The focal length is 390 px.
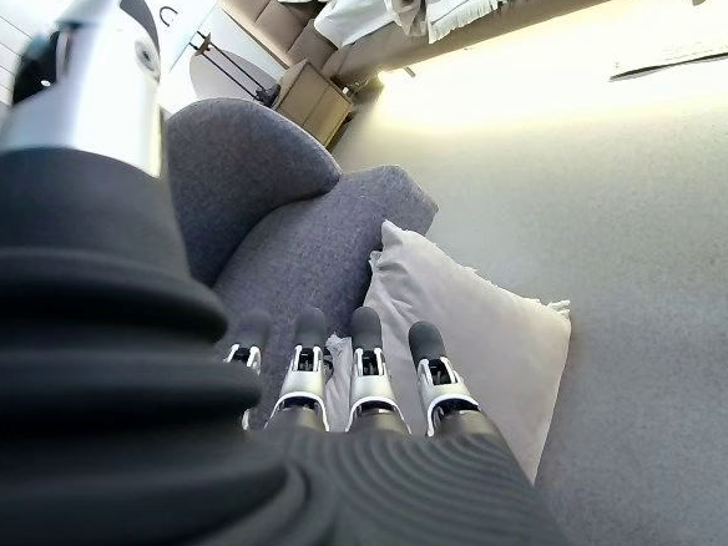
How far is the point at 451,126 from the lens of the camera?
133.6 cm

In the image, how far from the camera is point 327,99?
6.437ft

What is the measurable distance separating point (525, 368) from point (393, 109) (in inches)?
55.33

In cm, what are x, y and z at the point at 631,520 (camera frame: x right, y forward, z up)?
(34.2, 58.5, -31.8)

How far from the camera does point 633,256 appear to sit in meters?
0.75

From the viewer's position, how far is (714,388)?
0.60m

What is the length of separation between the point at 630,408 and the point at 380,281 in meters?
0.40

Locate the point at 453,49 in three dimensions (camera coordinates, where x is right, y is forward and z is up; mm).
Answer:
(292, 1288, 748)

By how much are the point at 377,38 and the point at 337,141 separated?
51.3 centimetres

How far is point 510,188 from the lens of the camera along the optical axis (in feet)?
3.36

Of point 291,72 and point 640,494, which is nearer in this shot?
point 640,494

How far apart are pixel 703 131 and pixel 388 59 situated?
44.34 inches

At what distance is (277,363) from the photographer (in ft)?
2.11

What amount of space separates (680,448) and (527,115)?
847 millimetres

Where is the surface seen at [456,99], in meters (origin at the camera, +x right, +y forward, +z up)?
(0.326, 1.394, 0.625)

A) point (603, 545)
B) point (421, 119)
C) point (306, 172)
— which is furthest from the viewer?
point (421, 119)

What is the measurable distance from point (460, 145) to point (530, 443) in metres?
0.91

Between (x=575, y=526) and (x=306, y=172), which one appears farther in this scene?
(x=306, y=172)

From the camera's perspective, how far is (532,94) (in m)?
1.14

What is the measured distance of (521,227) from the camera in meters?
0.94

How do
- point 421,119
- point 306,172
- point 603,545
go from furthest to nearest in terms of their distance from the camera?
point 421,119, point 306,172, point 603,545

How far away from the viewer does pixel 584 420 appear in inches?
26.63
